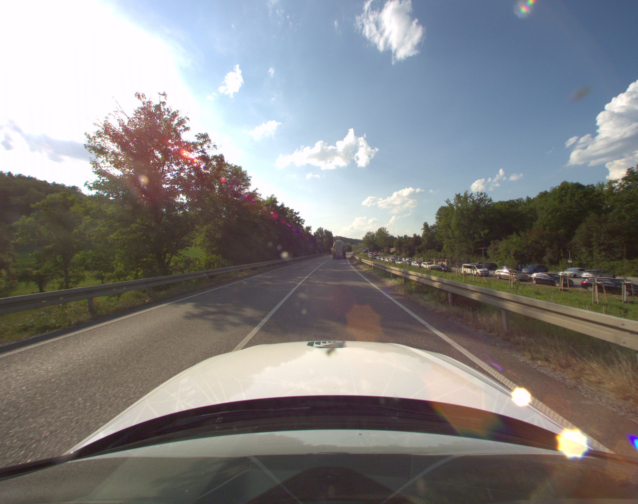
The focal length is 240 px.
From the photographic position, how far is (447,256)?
228 ft

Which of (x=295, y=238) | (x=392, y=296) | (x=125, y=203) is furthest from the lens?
(x=295, y=238)

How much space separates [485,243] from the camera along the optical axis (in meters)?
62.2

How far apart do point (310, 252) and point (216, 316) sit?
205 ft

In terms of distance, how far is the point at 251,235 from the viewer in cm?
2798

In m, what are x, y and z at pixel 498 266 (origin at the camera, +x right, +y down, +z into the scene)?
(37.31, 3.29, 50.79)

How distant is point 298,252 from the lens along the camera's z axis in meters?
52.7

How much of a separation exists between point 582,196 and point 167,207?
6923 centimetres

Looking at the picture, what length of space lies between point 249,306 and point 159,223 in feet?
49.3

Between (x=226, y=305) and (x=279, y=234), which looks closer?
(x=226, y=305)

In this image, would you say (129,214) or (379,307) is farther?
(129,214)

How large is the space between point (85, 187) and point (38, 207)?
39842 mm

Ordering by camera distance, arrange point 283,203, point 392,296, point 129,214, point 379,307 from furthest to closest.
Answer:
point 283,203 > point 129,214 > point 392,296 > point 379,307

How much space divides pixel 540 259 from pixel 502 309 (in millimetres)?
58724

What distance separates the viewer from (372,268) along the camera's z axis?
1830 centimetres

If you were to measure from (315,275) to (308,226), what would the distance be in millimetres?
50899

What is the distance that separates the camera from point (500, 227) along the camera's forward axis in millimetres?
61860

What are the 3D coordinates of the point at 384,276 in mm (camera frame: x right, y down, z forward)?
(3394, 1412, 13290)

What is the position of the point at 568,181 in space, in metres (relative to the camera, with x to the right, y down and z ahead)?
(53.06, -14.65, 51.58)

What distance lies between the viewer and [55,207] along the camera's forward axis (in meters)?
38.6

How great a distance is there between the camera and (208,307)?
6.86 metres

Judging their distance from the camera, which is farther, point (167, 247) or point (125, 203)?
point (167, 247)

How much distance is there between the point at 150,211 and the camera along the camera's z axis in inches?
578
